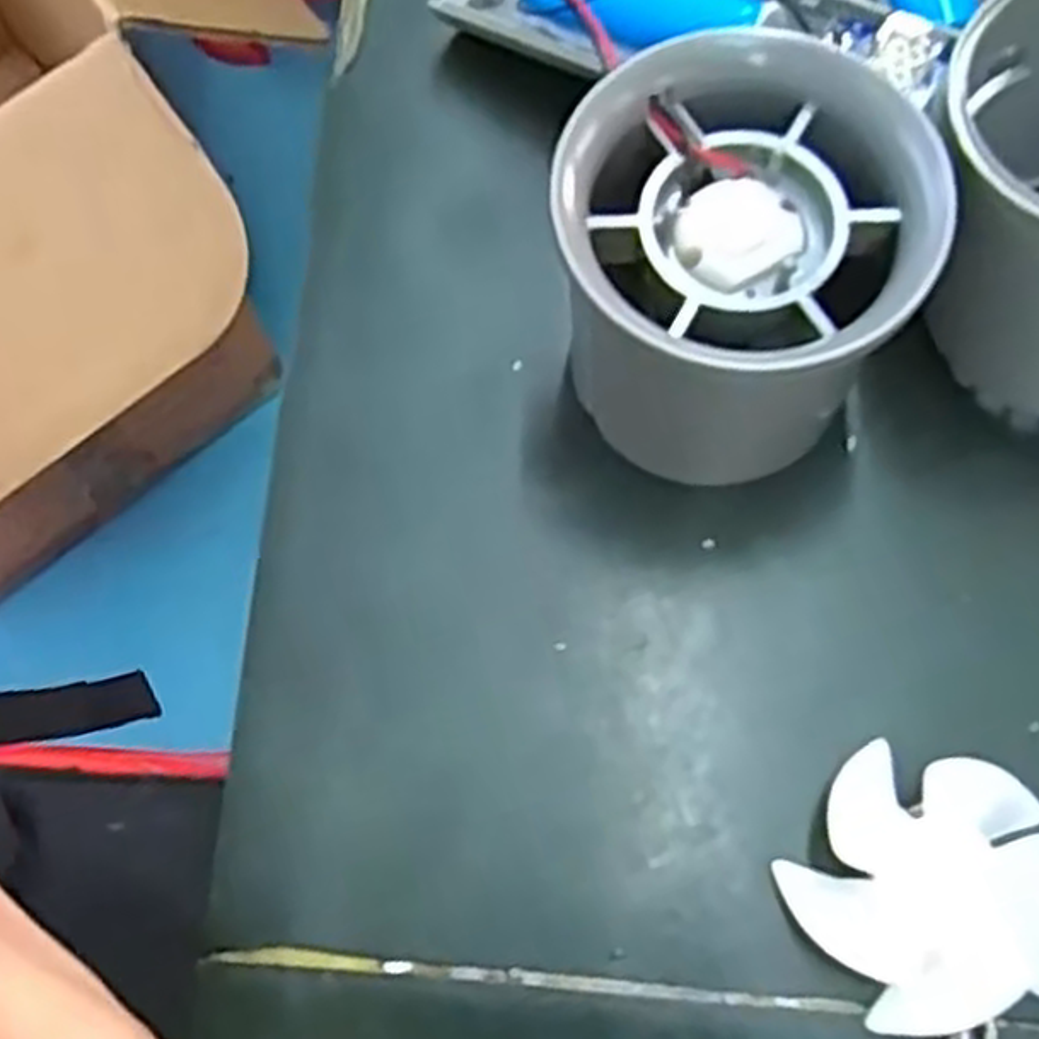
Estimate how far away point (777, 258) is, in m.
0.171
